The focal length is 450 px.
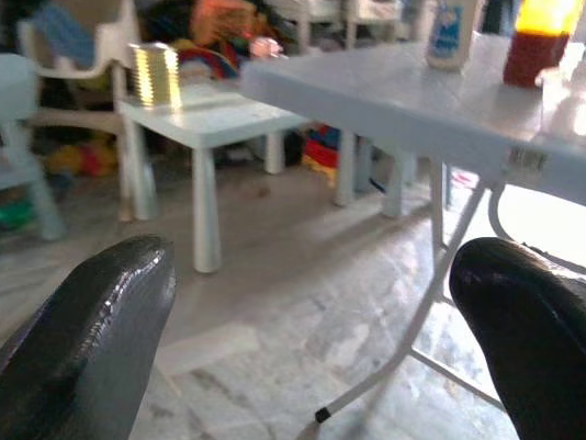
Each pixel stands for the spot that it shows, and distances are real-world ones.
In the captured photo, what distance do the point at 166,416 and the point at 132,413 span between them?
100.7cm

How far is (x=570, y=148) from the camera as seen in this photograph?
0.38m

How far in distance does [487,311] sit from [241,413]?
1001mm

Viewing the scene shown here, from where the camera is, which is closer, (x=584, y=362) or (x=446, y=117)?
(x=584, y=362)

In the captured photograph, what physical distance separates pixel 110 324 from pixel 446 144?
0.43m

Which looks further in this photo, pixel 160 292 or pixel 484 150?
pixel 484 150

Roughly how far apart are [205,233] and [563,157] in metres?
1.09

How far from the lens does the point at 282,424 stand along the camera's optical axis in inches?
38.09

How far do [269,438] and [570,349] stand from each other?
3.227ft

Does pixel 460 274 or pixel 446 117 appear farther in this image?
pixel 446 117

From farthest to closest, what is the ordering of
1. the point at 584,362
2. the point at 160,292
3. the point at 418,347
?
the point at 418,347 > the point at 160,292 > the point at 584,362

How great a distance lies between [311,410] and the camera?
998 mm

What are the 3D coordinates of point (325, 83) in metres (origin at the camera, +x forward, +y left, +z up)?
(0.539, -0.038, 0.162)

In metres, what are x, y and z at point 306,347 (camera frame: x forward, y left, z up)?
(1.163, -0.035, -0.332)

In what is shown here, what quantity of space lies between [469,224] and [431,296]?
173 millimetres

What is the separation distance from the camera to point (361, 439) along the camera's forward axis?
94.5 centimetres

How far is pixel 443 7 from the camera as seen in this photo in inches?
24.45

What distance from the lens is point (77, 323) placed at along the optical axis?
2.50 inches

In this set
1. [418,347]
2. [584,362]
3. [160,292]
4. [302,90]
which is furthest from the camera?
[418,347]

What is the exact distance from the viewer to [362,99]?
497mm

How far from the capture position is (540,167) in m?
0.39

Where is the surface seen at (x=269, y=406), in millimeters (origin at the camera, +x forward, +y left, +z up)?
(1004, 54, -423)

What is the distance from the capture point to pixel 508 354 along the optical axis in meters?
0.08
